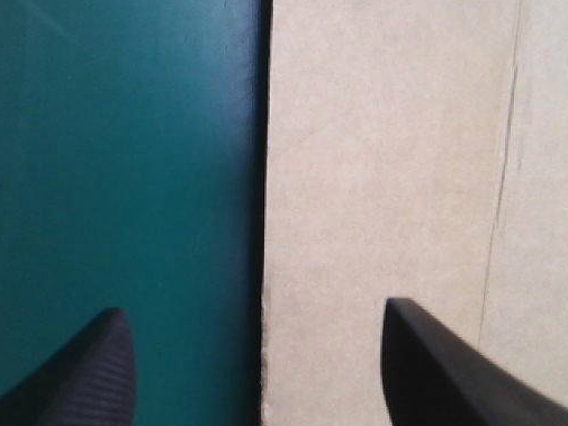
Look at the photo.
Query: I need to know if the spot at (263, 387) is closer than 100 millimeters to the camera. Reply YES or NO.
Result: NO
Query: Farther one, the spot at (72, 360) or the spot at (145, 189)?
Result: The spot at (145, 189)
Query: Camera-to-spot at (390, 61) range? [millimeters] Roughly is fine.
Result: 218 millimeters
